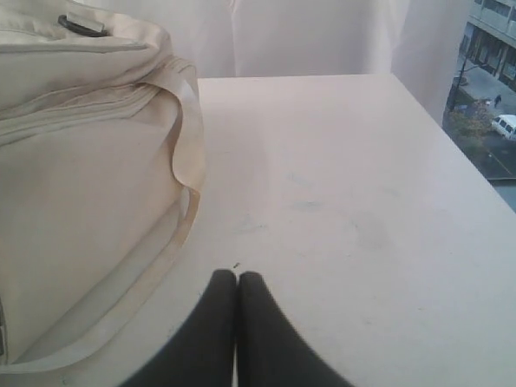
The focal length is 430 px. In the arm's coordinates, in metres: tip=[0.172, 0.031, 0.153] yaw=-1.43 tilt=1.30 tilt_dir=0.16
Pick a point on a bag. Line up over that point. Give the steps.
Bag: pixel (65, 173)
Where the gripper would land: below the picture
Error right in the picture ≈ -0.099 m
Error up in the picture ≈ 0.127 m
Picture right, in the arm's axes = (cos(yaw), sin(yaw)) = (cos(-1.43), sin(-1.43)) = (0.140, -0.990)
Picture up, in the arm's axes = (-sin(yaw), cos(yaw)) = (0.990, 0.140)
Move = error right × picture right + error up × picture up = -0.099 × (0.140, -0.990) + 0.127 × (0.990, 0.140) = (0.112, 0.116) m
Goal = tip + move = (0.172, 0.031) + (0.112, 0.116) = (0.284, 0.147) m
Length of the move = √(0.112² + 0.116²) = 0.161 m
Lined up already (within 0.02 m)? 0.161 ≥ 0.02, so no
